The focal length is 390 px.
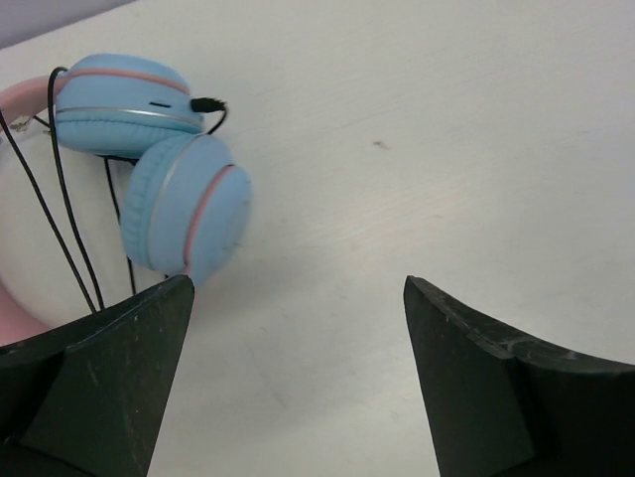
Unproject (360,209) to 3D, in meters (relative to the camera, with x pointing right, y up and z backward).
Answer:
(0.037, 0.024, -0.289)

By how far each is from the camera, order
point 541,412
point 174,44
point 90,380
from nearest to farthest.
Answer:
point 541,412, point 90,380, point 174,44

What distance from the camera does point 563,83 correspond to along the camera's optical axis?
29.7cm

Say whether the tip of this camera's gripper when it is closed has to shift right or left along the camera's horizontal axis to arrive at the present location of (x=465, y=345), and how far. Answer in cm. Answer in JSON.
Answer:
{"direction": "right", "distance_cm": 4.1}

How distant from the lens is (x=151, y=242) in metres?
0.203

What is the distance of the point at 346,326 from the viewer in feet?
0.927

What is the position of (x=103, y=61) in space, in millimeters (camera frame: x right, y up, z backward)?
(-115, 101, -215)

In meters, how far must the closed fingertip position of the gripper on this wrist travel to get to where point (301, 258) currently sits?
0.137

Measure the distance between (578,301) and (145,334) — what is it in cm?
30.2

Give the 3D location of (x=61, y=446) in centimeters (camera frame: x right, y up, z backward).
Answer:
(-4.9, -4.0, -7.6)

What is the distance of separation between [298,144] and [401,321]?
151 mm

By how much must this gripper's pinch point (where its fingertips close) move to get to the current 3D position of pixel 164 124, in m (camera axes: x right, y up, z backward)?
(-0.078, 0.084, -0.071)

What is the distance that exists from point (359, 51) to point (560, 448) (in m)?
0.298

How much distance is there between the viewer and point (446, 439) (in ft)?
0.337

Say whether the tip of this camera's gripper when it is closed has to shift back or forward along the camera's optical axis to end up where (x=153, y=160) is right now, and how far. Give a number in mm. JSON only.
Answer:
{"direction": "forward", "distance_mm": 54}

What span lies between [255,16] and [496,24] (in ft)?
0.616

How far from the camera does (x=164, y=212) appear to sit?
20.0 centimetres

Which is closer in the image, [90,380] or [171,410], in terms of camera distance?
[90,380]

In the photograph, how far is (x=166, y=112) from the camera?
0.724ft

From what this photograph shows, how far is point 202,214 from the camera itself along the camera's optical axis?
208mm

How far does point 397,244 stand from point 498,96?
139 mm

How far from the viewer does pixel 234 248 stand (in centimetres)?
28.5

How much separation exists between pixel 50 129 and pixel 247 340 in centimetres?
21.6

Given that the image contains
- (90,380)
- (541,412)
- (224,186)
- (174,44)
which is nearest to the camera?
(541,412)

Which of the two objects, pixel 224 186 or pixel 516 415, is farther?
pixel 224 186

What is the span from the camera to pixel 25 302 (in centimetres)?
28.2

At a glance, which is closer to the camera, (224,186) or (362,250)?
(224,186)
